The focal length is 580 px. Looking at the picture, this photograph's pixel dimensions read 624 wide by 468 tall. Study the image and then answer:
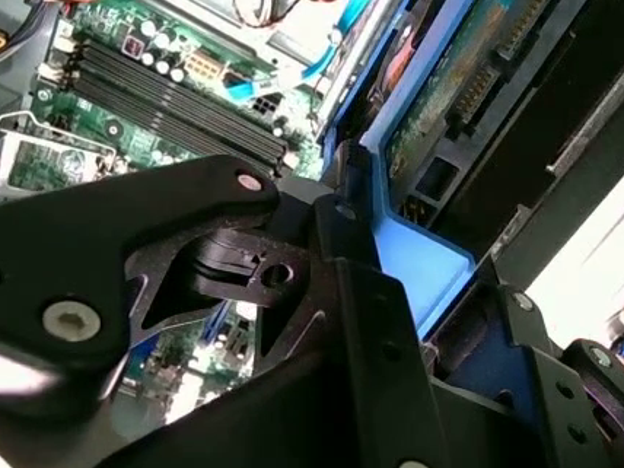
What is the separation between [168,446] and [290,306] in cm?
5.2

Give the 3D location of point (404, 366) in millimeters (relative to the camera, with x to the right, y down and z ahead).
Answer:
(13, 19, 80)

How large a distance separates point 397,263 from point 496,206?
0.096ft

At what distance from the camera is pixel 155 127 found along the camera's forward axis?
0.368 metres

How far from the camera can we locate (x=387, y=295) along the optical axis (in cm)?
9.3

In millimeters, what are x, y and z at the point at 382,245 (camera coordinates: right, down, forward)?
(16, 3, 126)

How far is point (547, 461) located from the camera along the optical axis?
0.250ft

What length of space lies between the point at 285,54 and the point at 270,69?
13mm

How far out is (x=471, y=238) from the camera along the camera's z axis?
0.140 m

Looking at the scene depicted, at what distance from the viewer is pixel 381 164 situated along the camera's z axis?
0.151 meters

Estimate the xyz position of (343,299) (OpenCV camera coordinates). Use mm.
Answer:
(5, 10, 89)

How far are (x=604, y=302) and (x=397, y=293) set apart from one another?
15.65 inches

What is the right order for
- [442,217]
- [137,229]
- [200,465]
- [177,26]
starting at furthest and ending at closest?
[177,26] → [442,217] → [137,229] → [200,465]

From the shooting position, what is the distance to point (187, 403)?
450 millimetres

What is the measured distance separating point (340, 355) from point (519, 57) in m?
0.081

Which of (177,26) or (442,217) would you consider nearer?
(442,217)

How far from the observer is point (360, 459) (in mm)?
65

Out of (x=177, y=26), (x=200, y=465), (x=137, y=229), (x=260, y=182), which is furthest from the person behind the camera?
(x=177, y=26)

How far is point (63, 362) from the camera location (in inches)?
2.55

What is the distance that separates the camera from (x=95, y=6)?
34.1 cm

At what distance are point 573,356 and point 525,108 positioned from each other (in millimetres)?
55

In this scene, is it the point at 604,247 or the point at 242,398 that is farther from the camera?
the point at 604,247
